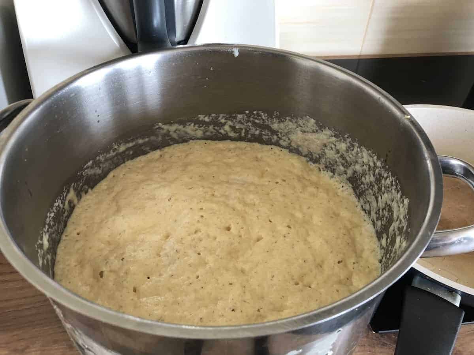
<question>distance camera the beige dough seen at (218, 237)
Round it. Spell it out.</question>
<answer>Forty-seven centimetres.</answer>
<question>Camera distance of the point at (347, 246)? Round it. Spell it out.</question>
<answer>Forty-seven centimetres.</answer>
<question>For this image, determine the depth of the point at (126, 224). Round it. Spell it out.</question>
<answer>Forty-eight centimetres.</answer>
